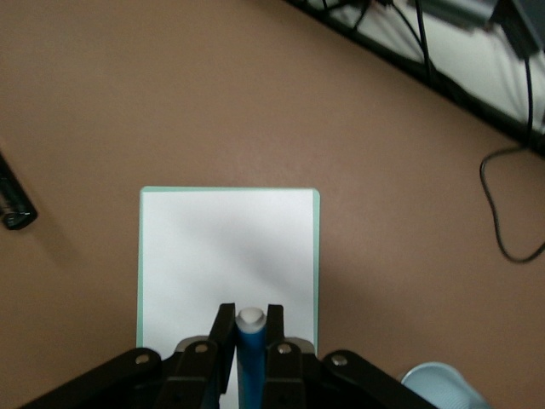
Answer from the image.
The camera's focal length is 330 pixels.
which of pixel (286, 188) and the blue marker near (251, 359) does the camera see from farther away Pixel (286, 188)
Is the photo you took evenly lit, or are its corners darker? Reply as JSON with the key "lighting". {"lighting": "darker toward the corners"}
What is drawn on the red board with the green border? The board is white, and looks blank.
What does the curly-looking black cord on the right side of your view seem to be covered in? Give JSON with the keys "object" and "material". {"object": "black cord", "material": "plastic or rubber"}
